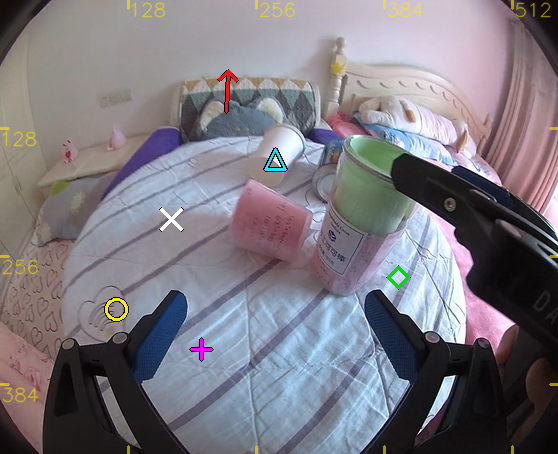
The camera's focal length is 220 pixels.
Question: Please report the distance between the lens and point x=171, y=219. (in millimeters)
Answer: around 244 mm

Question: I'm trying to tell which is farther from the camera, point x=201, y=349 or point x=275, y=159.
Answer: point x=275, y=159

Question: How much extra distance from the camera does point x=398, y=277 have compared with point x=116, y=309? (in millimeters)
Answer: around 54 mm

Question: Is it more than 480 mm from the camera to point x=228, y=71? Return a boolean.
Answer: true

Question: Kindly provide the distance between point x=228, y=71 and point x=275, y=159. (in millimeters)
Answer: around 1010 mm

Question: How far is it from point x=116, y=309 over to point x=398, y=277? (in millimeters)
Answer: around 294 mm

